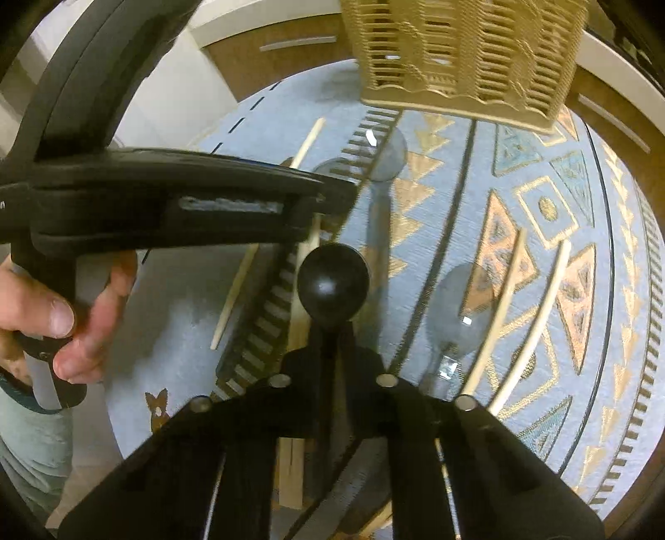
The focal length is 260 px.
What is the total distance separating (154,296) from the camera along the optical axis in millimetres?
159

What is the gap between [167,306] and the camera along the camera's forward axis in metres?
0.152

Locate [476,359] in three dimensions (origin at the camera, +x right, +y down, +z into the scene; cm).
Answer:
(6.8, 4.1, 10.2)

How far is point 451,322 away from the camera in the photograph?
11.1cm

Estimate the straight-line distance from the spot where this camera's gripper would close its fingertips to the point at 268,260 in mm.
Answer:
60

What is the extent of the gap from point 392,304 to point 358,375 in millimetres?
49

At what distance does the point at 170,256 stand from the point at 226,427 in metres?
0.158

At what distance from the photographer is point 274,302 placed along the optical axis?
0.135m

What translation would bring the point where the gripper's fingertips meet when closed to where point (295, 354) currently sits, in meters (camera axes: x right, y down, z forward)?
(-0.015, -0.005, -0.037)

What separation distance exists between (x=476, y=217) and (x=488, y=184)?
29 mm

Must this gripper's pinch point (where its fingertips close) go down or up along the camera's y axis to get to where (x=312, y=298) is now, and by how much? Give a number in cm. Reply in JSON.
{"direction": "up", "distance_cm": 2.5}

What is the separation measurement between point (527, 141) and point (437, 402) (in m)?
0.199

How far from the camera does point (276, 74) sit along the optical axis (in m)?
0.352

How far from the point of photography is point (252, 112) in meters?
0.227

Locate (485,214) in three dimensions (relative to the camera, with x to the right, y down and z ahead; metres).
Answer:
(0.088, -0.033, 0.126)

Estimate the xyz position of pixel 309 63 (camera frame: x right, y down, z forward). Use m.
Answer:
(-0.035, -0.333, 0.309)

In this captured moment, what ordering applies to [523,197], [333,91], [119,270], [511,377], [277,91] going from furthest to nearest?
[277,91], [333,91], [523,197], [511,377], [119,270]

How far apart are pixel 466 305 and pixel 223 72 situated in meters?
0.579

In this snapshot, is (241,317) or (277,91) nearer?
(241,317)

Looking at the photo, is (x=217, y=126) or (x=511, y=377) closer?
(x=511, y=377)

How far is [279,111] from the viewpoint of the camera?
0.701 ft

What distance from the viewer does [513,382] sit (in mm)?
92

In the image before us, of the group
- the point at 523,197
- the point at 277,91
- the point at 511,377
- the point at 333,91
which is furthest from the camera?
the point at 277,91

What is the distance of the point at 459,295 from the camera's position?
115mm

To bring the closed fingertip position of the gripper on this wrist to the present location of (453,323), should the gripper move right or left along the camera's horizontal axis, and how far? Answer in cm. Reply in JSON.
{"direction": "right", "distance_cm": 5.7}

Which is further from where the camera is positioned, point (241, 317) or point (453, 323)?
point (241, 317)

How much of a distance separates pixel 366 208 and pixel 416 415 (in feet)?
0.375
